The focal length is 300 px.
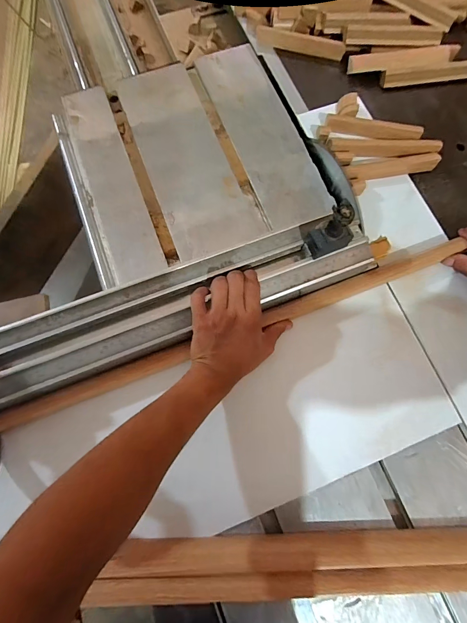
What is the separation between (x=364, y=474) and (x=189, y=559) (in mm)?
231

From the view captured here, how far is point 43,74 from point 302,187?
1862 mm

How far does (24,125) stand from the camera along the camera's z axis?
1.54 m

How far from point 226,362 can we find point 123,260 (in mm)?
225

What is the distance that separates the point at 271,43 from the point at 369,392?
2.080 feet

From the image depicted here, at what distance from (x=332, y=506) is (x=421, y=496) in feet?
0.37

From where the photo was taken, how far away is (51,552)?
0.595 feet

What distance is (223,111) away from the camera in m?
0.53

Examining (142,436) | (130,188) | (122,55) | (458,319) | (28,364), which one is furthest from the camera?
(122,55)

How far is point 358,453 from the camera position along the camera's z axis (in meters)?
0.39

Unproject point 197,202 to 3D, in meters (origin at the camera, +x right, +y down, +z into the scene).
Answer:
(-0.057, -0.170, 0.477)

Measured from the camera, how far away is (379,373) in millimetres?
409

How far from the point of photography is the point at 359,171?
478mm

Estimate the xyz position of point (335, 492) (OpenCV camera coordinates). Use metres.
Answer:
(0.126, 0.223, 0.375)

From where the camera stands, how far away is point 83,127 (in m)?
0.51

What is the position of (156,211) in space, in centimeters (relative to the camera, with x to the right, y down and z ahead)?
(-12.0, -15.6, 47.6)

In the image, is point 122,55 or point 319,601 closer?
point 319,601

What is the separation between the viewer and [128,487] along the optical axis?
0.23m

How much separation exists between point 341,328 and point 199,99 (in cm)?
45.2

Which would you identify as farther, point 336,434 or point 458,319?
point 458,319

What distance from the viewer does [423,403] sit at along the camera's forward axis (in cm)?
40.1

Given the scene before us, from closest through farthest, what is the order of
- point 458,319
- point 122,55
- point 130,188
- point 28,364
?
point 28,364 < point 458,319 < point 130,188 < point 122,55

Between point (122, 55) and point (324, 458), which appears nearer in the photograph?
point (324, 458)
